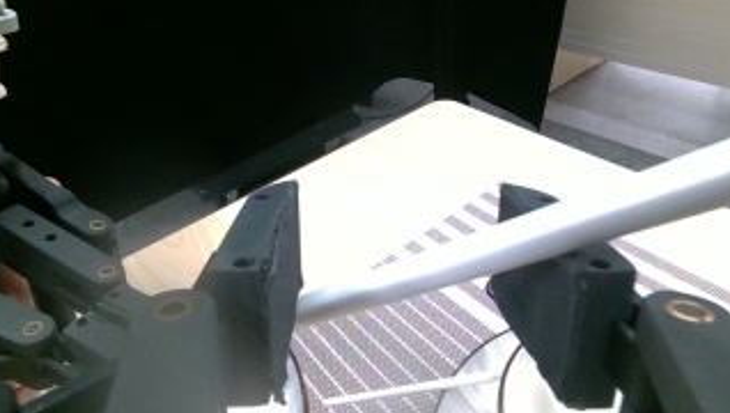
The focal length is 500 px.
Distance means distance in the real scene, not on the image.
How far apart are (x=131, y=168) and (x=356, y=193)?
99.4cm

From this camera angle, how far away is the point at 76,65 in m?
1.06

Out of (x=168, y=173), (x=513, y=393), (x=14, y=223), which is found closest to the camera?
(x=14, y=223)

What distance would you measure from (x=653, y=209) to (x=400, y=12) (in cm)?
163.2

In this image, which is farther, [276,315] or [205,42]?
[205,42]

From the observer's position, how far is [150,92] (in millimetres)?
1196

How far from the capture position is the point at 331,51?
148.9cm

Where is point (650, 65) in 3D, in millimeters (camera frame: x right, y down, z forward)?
(837, -415, 1457)

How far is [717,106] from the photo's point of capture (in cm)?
171.1

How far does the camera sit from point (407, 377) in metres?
0.32

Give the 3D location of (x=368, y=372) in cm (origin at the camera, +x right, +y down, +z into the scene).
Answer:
(0.2, 10.6, 32.1)

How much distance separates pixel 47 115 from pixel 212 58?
403 mm

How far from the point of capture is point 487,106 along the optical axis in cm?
163.8

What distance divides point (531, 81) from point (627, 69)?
0.85 meters

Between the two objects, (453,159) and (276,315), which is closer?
(276,315)

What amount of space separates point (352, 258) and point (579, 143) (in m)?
1.45

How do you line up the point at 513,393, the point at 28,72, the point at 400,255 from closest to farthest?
the point at 513,393 < the point at 400,255 < the point at 28,72

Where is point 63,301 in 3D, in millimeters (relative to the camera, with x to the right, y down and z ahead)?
(-99, 31, 161)

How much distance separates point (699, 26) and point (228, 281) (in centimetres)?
159.8

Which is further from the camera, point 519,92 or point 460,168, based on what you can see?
point 519,92

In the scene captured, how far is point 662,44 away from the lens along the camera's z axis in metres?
1.40

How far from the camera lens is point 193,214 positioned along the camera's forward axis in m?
1.47

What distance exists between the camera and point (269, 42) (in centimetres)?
133.7
